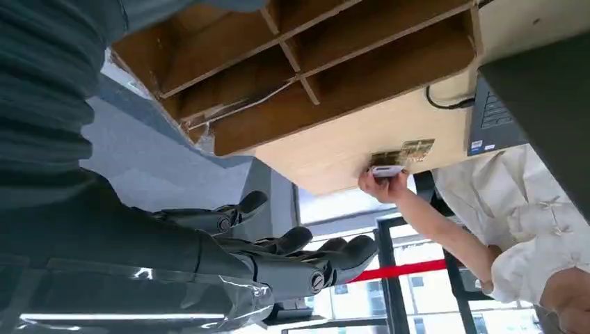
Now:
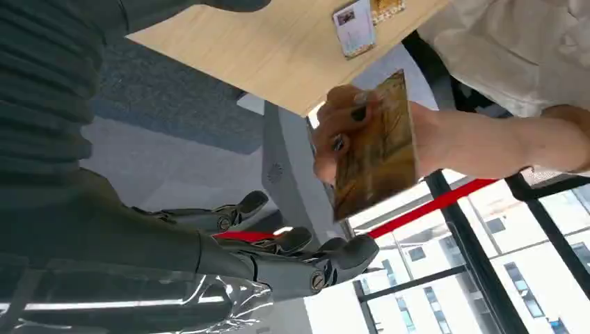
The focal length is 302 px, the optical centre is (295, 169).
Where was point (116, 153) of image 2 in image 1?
[94, 130]
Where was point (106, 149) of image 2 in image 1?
[84, 125]
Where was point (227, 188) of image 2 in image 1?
[189, 190]
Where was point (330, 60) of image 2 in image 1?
[355, 169]
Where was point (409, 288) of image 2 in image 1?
[328, 327]
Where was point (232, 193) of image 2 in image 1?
[193, 195]
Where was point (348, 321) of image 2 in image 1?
out of view
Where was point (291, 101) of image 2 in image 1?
[311, 184]
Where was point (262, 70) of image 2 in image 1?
[303, 165]
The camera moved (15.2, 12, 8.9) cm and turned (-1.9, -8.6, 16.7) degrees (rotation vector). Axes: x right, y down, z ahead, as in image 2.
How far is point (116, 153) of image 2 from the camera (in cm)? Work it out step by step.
Match in image 1: (94, 130)
Lens distortion: small
Without the rotation = (94, 130) rotated by (1.9, 8.6, -16.7) degrees = (149, 172)
Disparity in x = 149 - 116 = 33 px
Pixels from centre = 149 - 295 = -146 px
Depth = (focal length * move right - pixels from centre * move ahead) / disparity = (302 * 15.2 - (-146) * 8.9) / 33 = (4590.4 - (-1299.4)) / 33 = 5889.8 / 33 = 178.5 cm
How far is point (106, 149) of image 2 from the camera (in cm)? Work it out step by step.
Match in image 1: (84, 125)
Lens distortion: small
Without the rotation = (84, 125) rotated by (1.9, 8.6, -16.7) degrees = (140, 170)
Disparity in x = 140 - 106 = 34 px
Pixels from centre = 140 - 295 = -155 px
Depth = (focal length * move right - pixels from centre * move ahead) / disparity = (302 * 15.2 - (-155) * 8.9) / 34 = (4590.4 - (-1379.5)) / 34 = 5969.9 / 34 = 175.6 cm
